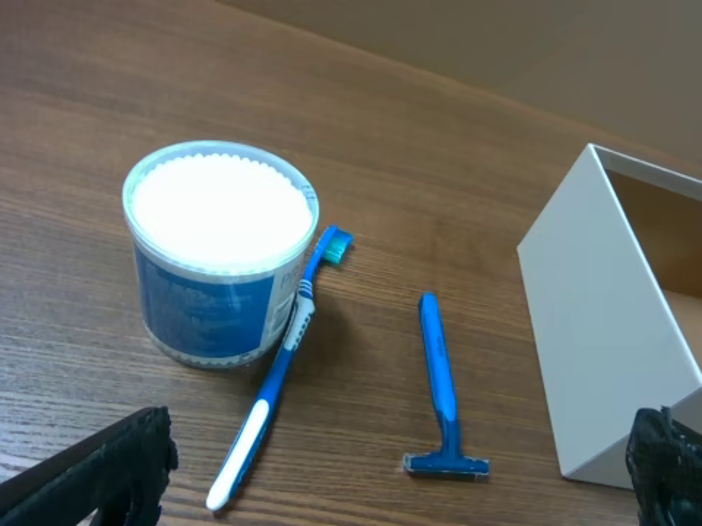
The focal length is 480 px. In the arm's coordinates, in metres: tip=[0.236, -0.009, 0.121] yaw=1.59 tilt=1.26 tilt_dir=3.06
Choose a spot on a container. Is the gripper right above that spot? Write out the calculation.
Container: at (215, 309)
Going straight down, the gripper lands: below the picture
Error right in the picture ≈ -0.055 m
Error up in the picture ≈ 0.083 m
Picture right, in the arm's axes = (cos(yaw), sin(yaw)) = (cos(1.59), sin(1.59)) = (-0.019, 1.000)
Picture up, in the arm's axes = (-sin(yaw), cos(yaw)) = (-1.000, -0.019)
Move = error right × picture right + error up × picture up = -0.055 × (-0.019, 1.000) + 0.083 × (-1.000, -0.019) = (-0.082, -0.057) m
Goal = tip + move = (0.236, -0.009) + (-0.082, -0.057) = (0.154, -0.066) m
Length of the move = √((-0.082)² + (-0.057)²) = 0.100 m
Lined up (within 0.02 m)? 0.100 ≥ 0.02, so no
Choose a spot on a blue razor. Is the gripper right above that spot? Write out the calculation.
Blue razor: at (446, 462)
Going straight down, the gripper lands: below the picture
Error right in the picture ≈ 0.065 m
Error up in the picture ≈ 0.053 m
Picture right, in the arm's axes = (cos(yaw), sin(yaw)) = (cos(1.59), sin(1.59)) = (-0.019, 1.000)
Picture up, in the arm's axes = (-sin(yaw), cos(yaw)) = (-1.000, -0.019)
Move = error right × picture right + error up × picture up = 0.065 × (-0.019, 1.000) + 0.053 × (-1.000, -0.019) = (-0.054, 0.064) m
Goal = tip + move = (0.236, -0.009) + (-0.054, 0.064) = (0.182, 0.055) m
Length of the move = √((-0.054)² + 0.064²) = 0.084 m
Lined up (within 0.02 m)? 0.084 ≥ 0.02, so no
